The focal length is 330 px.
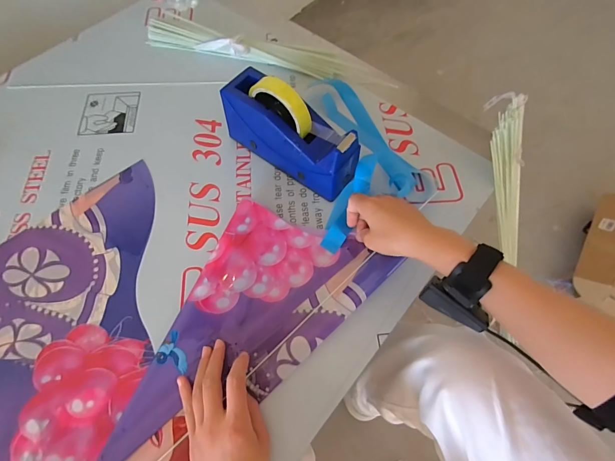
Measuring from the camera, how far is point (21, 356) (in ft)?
1.289

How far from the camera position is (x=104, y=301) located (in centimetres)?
42.3

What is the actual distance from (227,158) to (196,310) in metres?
0.243

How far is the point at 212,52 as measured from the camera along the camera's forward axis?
0.621 meters

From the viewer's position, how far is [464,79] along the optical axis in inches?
52.93

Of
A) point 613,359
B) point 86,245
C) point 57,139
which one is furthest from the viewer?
point 57,139

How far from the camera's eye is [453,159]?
516 millimetres

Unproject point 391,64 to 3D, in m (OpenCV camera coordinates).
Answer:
(0.361, -0.712, 1.419)

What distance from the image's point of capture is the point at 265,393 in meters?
0.376

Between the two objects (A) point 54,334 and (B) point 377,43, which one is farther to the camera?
(B) point 377,43

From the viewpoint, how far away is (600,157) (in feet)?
4.540

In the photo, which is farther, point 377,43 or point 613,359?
point 377,43

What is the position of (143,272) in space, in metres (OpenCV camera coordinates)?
(-0.218, 0.056, 0.438)

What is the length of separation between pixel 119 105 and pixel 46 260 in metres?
0.286

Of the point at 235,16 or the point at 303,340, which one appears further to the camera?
the point at 235,16

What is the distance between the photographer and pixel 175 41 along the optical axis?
63.0 centimetres

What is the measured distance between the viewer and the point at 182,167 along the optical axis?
514 millimetres

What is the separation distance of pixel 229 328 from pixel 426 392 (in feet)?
0.790

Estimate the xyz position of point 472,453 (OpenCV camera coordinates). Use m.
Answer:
(0.167, 0.226, 0.335)

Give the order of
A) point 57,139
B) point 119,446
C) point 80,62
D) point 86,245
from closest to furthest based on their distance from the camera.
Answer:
point 119,446 → point 86,245 → point 57,139 → point 80,62

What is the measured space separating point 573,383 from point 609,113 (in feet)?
5.270

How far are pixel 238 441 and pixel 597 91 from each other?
1.823 m

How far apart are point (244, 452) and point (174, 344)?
0.473 feet
